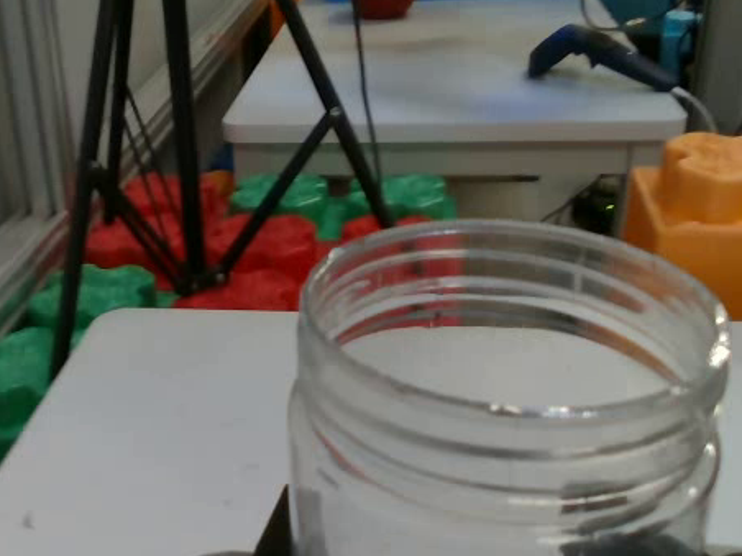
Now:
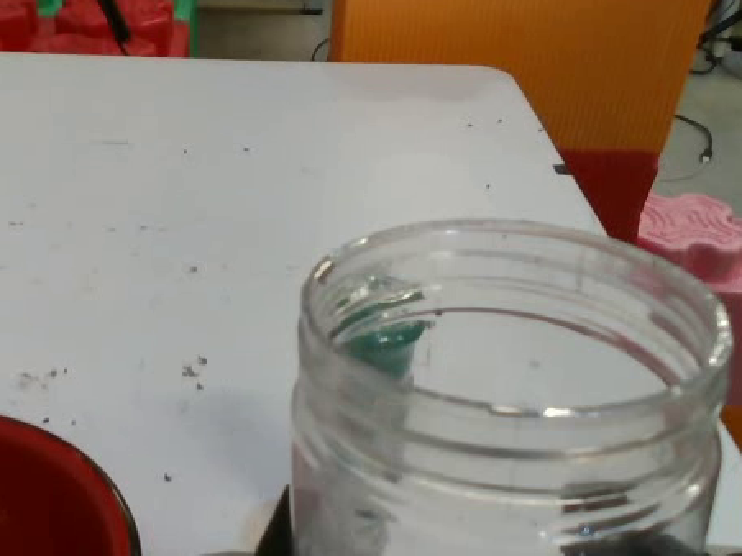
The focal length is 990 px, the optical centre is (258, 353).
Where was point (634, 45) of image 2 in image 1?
out of view
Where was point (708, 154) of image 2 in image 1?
out of view
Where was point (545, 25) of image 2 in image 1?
out of view
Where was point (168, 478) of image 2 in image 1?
out of view
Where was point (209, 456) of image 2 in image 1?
out of view
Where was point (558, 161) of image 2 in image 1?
out of view
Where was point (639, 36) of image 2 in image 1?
out of view
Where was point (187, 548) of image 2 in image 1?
out of view
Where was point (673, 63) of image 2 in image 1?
out of view
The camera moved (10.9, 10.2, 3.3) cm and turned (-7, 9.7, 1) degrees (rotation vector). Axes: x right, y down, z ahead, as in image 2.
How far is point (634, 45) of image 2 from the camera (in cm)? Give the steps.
In image 1: out of view, so can't triangulate
Depth by eye ≈ 83.7 cm
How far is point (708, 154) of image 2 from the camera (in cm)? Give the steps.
In image 1: out of view, so can't triangulate
Depth by eye ≈ 195.5 cm
